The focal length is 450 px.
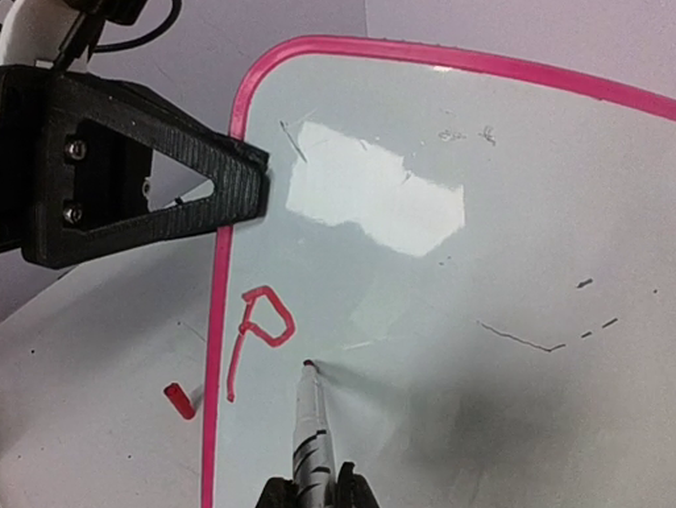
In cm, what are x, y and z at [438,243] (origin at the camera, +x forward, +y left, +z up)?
(12.5, -2.8, 0.3)

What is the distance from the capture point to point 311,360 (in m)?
0.144

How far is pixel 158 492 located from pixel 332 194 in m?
0.283

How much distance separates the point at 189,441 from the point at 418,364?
26.2 centimetres

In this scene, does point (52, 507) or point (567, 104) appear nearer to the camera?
point (567, 104)

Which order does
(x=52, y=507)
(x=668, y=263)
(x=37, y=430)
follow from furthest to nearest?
1. (x=37, y=430)
2. (x=52, y=507)
3. (x=668, y=263)

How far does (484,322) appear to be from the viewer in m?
0.124

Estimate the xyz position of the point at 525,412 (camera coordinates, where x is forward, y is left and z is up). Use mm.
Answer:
(123, -57, -47)

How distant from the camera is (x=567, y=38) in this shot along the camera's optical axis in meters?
0.474

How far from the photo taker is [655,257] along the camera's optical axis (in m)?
0.105

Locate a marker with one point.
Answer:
[314, 432]

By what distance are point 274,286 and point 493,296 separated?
0.067m

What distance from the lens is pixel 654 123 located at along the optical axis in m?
0.099

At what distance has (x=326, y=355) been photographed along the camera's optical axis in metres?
0.142

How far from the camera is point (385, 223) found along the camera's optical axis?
129mm

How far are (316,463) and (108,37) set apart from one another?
1.611 ft

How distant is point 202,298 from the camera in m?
0.432

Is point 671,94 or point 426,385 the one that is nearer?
point 426,385
